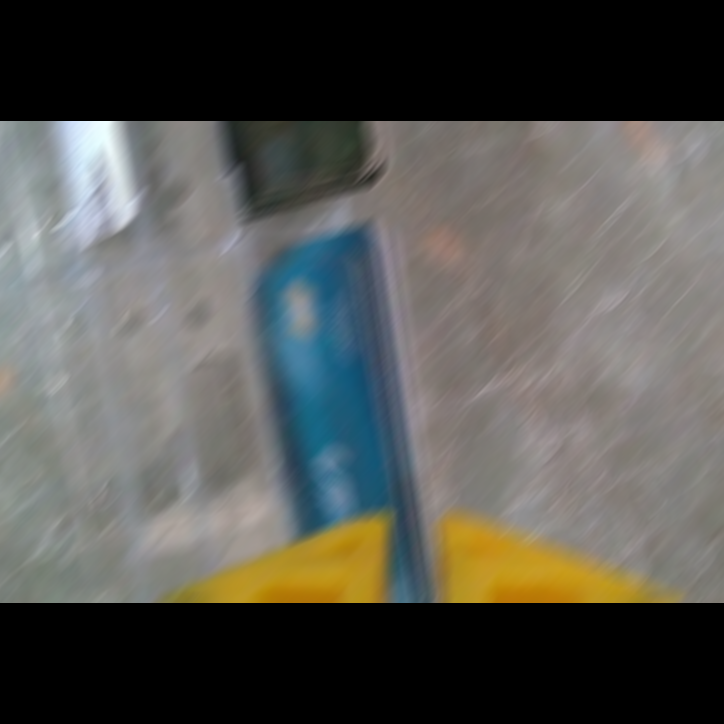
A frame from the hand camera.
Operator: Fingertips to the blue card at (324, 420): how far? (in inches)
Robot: 1.8
